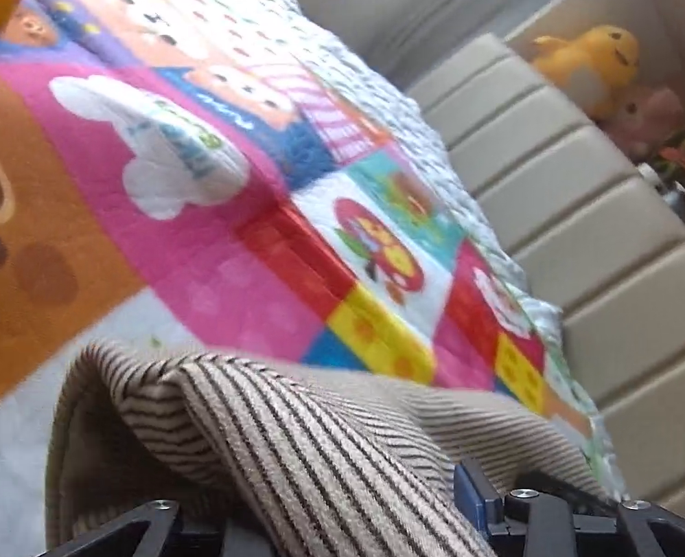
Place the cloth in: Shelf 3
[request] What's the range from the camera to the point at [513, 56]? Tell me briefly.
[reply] It's about 125.4 cm away.
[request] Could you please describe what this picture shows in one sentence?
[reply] A striped beige and dark cloth lies at the gripper in front of a brightly printed cover, with a padded beige panel and some soft toys beyond it.
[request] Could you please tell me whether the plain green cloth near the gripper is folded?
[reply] The cloth near the gripper is folded, but it is beige with dark stripes rather than plain green.
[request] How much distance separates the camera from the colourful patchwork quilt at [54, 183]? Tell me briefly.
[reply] Close to 24.7 cm.
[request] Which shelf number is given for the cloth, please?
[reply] Shelf 3
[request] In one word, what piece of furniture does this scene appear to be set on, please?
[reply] Bed
